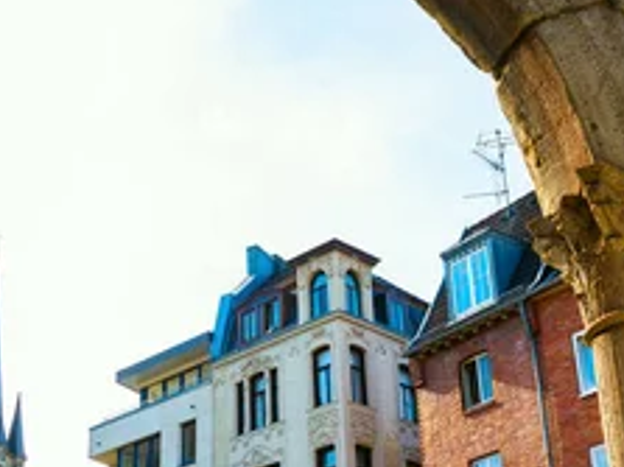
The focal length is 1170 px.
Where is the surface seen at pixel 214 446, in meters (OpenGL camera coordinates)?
(-2.57, -5.55, -30.46)

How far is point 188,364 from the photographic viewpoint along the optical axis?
33250 mm

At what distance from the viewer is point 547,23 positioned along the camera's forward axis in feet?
18.0

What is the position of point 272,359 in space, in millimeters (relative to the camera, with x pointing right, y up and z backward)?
(-1013, -3206, -29765)

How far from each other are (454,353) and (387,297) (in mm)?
7406

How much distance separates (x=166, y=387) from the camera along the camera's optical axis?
112ft

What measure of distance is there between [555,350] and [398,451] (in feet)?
26.6

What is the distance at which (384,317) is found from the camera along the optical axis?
3032cm

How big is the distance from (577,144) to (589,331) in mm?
849

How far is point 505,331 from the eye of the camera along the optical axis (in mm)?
22414

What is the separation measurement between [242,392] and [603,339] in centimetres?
2594

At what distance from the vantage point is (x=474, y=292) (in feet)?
77.9

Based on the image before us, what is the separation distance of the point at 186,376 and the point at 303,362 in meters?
5.72

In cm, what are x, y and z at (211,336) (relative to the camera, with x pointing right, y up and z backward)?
(-282, -289, -3250)

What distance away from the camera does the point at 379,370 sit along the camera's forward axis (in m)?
28.9

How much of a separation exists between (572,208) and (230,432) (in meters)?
25.9

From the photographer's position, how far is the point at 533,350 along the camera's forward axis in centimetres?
2151

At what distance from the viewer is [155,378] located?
1354 inches
